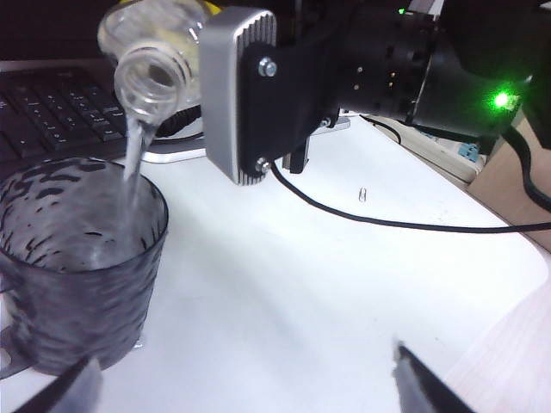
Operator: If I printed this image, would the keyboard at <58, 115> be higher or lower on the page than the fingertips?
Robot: Higher.
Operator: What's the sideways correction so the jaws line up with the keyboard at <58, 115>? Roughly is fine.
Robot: Left: 184 millimetres.
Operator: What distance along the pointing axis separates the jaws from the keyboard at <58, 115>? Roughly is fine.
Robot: ~263 millimetres.
